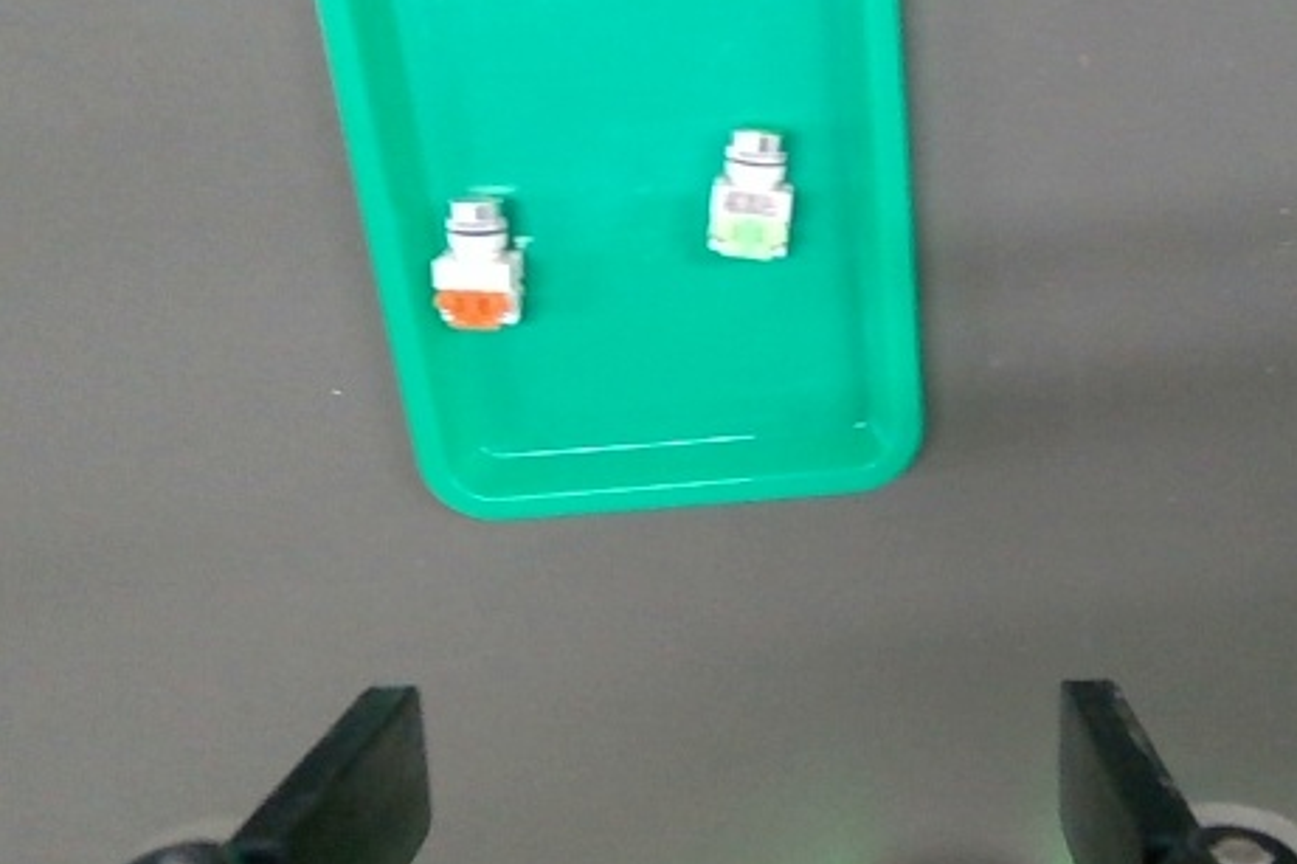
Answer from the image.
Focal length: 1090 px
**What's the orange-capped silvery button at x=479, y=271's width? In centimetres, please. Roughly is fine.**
4

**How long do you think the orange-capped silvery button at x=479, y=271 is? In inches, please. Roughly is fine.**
3

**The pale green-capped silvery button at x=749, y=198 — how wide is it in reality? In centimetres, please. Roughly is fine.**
4

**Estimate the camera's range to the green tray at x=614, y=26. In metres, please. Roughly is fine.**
0.53

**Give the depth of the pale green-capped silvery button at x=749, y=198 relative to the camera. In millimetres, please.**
526

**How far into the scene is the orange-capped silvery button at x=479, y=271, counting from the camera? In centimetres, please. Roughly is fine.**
54

